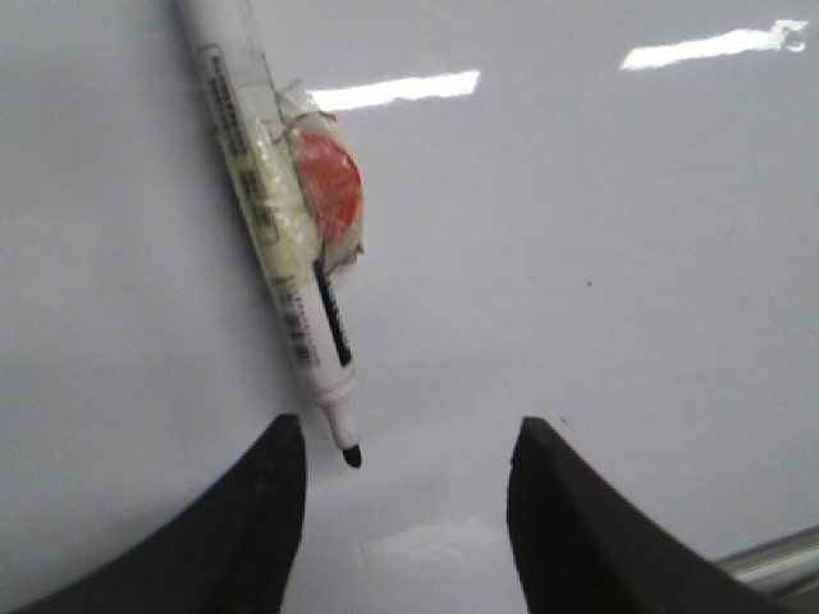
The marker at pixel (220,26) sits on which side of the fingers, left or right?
left

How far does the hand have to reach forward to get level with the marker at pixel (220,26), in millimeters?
59mm

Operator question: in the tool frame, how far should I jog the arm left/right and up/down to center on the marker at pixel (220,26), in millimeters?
42mm to the left, then 75mm up

